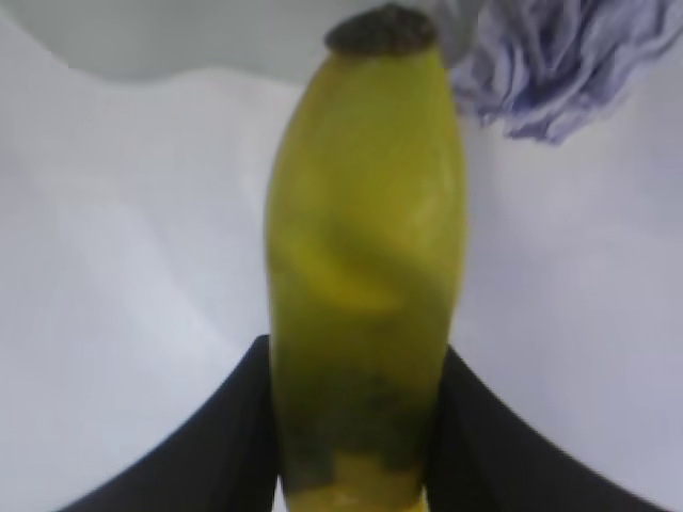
Work out how far the surface at (586, 322) is from the camera's viewpoint. Answer in centimetres. A rough figure will do. Number only. 25
Work out how far the surface at (52, 344) is from the camera's viewpoint. Answer in centimetres. A rough figure will do. Number only. 24
Work out how far the surface at (505, 414) is from the camera's viewpoint. Answer in centimetres. A rough figure will do. Number only. 9
